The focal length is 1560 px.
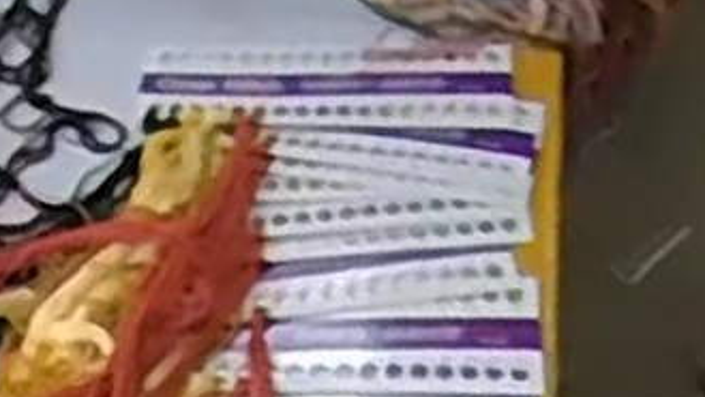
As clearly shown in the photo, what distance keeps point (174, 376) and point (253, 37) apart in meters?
0.31

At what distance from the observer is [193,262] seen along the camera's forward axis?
901mm

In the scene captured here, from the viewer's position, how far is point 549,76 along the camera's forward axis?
3.379 feet

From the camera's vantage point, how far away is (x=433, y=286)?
0.90m

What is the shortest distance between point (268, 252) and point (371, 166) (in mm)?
94

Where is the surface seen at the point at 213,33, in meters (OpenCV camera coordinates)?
(-0.096, -0.114, 1.082)

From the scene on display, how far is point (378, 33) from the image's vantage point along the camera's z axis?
1.07 meters

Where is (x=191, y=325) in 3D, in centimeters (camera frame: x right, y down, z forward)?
(-9.0, 7.1, 87.2)

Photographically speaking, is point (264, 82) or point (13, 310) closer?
point (13, 310)

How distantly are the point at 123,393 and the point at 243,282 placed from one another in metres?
0.12

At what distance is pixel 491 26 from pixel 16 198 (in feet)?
1.11

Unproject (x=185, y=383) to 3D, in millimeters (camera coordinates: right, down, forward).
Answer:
(-91, 100, 848)

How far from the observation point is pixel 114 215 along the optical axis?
93.7 centimetres

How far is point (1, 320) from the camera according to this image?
88.0 cm

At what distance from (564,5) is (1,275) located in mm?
420

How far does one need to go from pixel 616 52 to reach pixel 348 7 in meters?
0.19

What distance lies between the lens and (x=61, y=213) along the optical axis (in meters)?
0.96

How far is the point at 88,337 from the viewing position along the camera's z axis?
85.5cm

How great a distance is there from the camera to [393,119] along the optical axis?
3.289 feet
